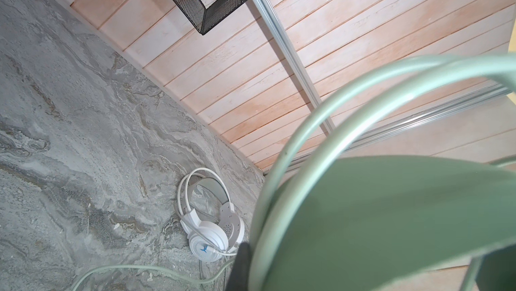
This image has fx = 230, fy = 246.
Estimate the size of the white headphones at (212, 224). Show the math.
Physical size ≈ 23.6 cm
Edges: (193, 170), (224, 255)
Size in the image = √((224 − 193)² + (255 − 170)²) = 90 px
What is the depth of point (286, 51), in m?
0.623
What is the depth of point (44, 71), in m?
0.422
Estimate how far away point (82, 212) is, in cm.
39.3
